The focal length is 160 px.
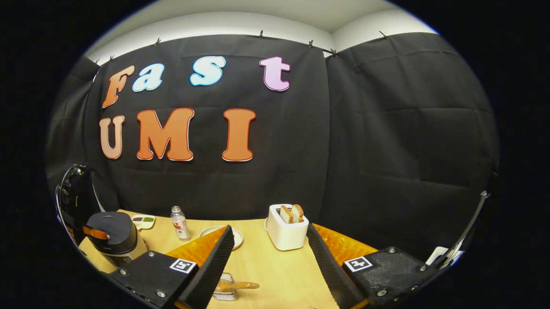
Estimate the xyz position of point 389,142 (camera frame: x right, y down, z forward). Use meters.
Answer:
(0.545, -0.067, 0.586)

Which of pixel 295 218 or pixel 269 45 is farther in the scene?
pixel 269 45

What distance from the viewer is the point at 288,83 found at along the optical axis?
832 millimetres

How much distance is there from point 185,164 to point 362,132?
0.963 meters

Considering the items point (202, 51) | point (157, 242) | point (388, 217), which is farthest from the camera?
point (202, 51)

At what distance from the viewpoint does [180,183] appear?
71.7cm

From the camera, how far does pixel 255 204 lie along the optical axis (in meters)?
0.851

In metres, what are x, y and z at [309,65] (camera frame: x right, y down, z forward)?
(0.240, -0.683, 0.862)

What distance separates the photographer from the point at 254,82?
0.774 metres

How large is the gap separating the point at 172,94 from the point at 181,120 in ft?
0.637

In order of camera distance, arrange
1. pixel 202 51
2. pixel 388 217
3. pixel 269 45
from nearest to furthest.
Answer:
pixel 388 217 → pixel 202 51 → pixel 269 45

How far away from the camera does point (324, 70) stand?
89.7cm

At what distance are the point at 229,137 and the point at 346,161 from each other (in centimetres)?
66.6

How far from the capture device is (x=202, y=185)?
75.5 centimetres

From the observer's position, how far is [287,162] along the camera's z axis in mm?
878

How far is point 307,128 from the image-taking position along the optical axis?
0.892 meters

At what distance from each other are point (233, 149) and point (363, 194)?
2.418 feet

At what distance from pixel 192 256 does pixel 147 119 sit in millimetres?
893

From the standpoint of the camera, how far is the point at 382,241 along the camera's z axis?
0.504 meters

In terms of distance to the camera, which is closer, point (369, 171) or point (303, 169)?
point (369, 171)

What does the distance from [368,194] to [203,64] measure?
47.58 inches

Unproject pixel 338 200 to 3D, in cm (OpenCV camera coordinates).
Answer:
(38.2, 30.7, 83.4)
